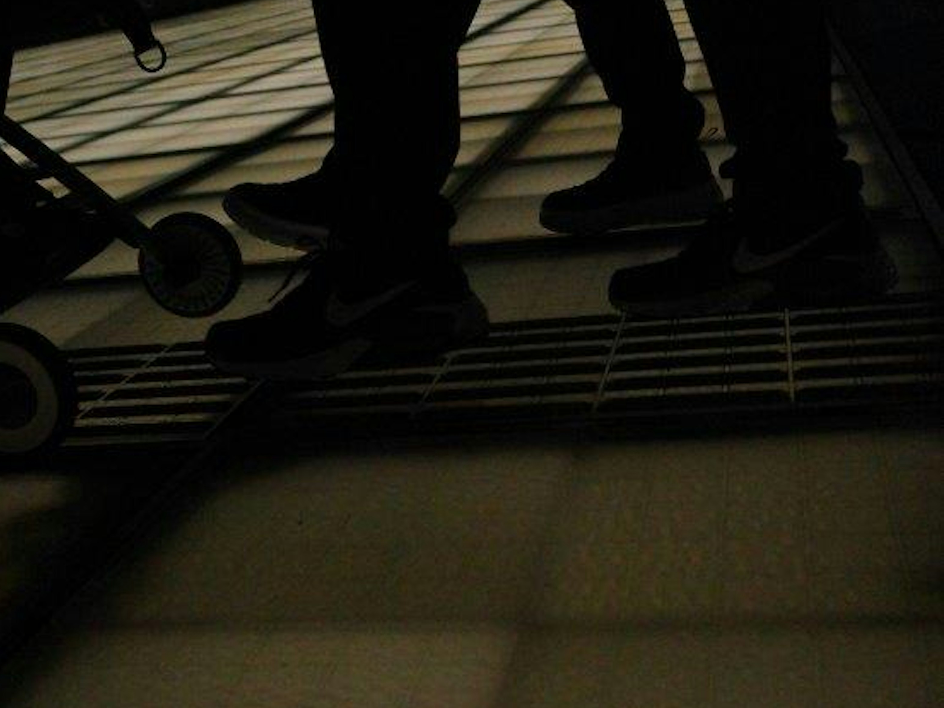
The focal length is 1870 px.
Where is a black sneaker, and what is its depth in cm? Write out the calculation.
Location: (759, 267)
Edge pixels: (608, 288), (885, 253)
Apparent span = sqrt((885 - 608)**2 + (288 - 253)**2) = 279 px
Physical span ~ 29.1 cm
Depth = focal length * physical span / apparent span = 1870 * 29.1 / 279 = 195.0 cm
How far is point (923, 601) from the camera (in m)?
1.459
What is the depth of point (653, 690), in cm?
140.1
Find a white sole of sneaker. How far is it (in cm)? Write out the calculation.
Location: (635, 211)
Edge pixels: (540, 225), (722, 199)
Apparent span = sqrt((722 - 540)**2 + (225 - 199)**2) = 184 px
Physical span ~ 23.1 cm
Depth = focal length * physical span / apparent span = 1870 * 23.1 / 184 = 234.8 cm
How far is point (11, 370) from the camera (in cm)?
189.0
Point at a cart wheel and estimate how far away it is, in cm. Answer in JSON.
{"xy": [10, 391], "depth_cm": 190.1}
